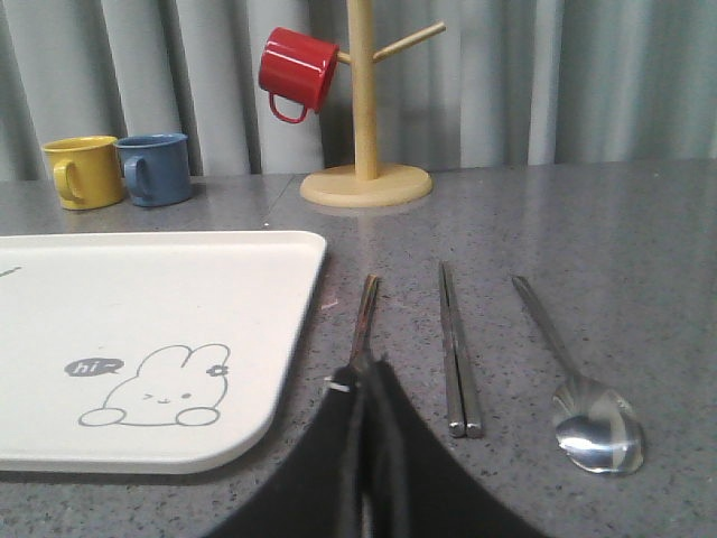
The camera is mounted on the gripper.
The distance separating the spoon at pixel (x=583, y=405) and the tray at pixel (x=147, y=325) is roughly 25 cm.
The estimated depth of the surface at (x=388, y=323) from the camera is 34 cm.
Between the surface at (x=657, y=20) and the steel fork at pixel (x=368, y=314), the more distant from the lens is the surface at (x=657, y=20).
